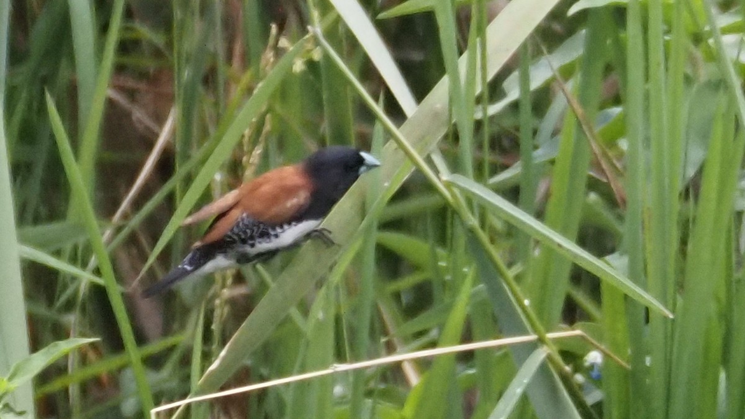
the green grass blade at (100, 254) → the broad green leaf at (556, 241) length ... 0.17 m
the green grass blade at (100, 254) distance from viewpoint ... 0.53 m
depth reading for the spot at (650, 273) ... 0.51 m
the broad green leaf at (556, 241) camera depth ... 0.48 m
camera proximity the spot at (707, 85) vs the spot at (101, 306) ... the spot at (707, 85)
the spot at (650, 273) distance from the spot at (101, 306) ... 0.37 m
